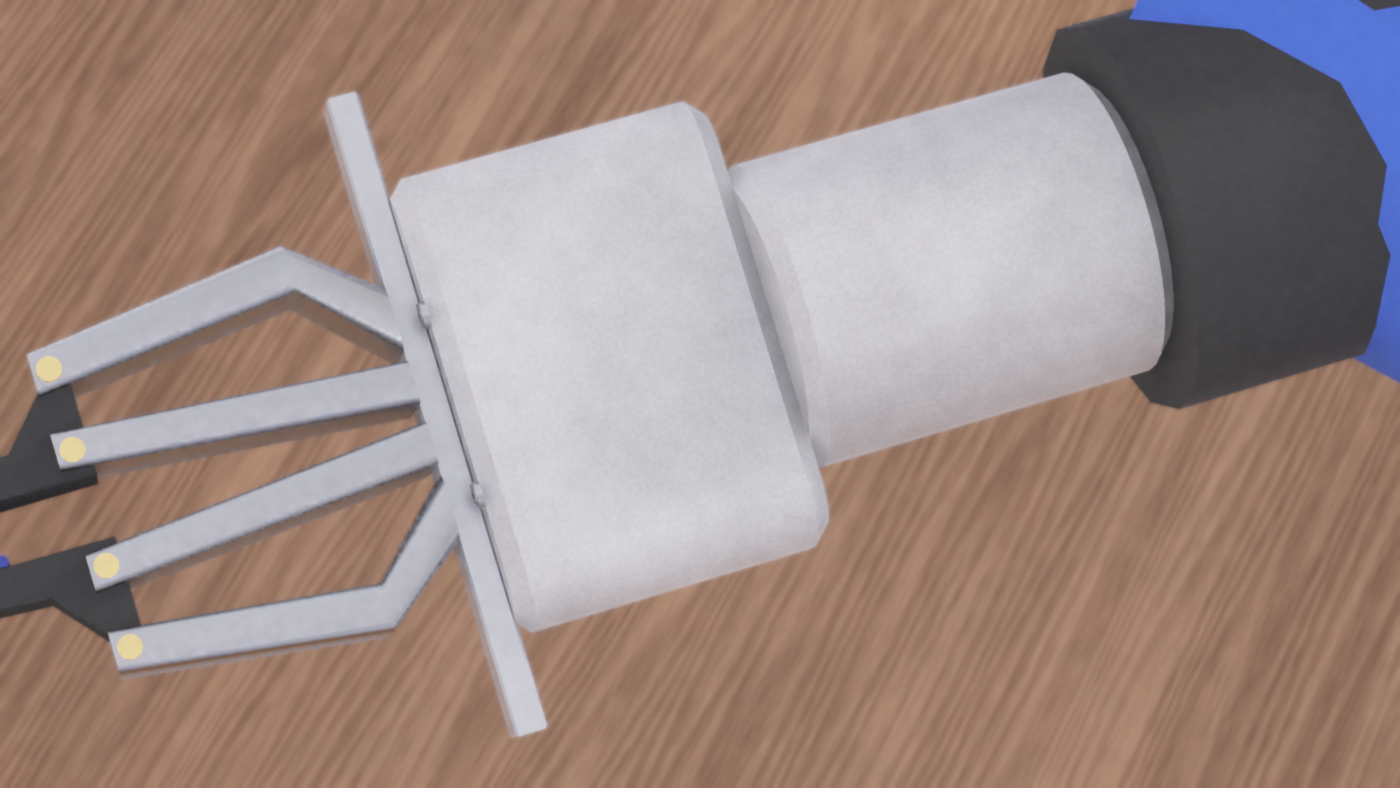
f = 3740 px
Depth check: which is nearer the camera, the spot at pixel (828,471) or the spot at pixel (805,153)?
the spot at pixel (805,153)

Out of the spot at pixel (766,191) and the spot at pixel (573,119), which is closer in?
the spot at pixel (766,191)

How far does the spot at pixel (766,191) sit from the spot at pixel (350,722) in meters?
0.9m

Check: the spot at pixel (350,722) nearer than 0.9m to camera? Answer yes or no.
no

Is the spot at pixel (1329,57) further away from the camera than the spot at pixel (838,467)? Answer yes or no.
no

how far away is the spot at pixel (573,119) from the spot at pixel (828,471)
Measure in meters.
0.2m

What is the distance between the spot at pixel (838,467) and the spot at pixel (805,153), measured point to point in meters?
0.9m

